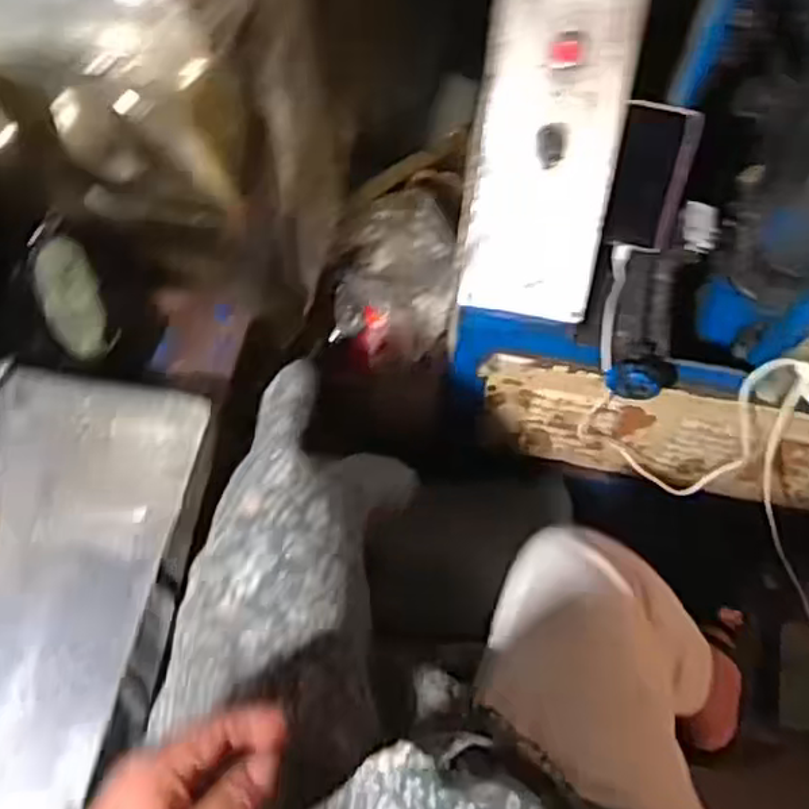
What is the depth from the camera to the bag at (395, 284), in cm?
112.2
